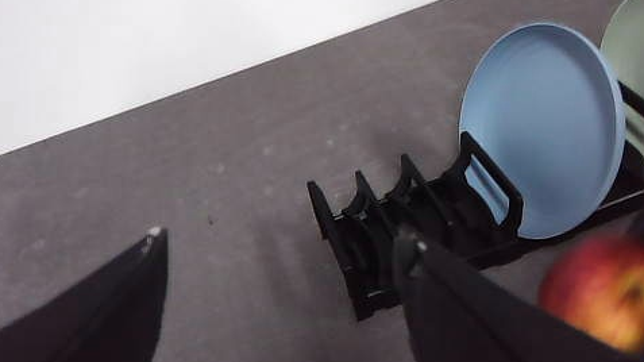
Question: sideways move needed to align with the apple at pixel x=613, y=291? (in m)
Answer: I'd say 0.206 m right.

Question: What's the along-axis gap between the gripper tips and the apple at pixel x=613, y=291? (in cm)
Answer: I'd say 20.9 cm.

